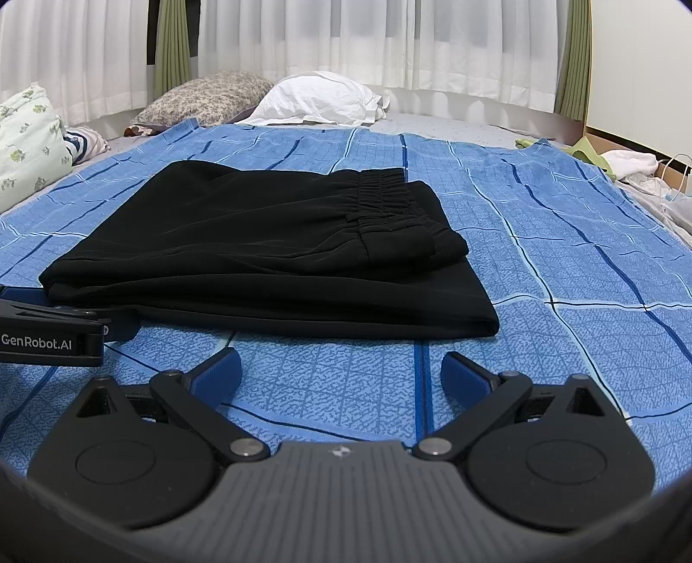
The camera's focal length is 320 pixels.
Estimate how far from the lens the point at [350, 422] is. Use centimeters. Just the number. 13
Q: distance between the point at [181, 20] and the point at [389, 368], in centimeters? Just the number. 207
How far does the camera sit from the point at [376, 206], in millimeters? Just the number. 268
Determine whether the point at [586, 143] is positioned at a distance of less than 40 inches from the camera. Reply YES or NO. YES
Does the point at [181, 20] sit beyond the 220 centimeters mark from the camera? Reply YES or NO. NO
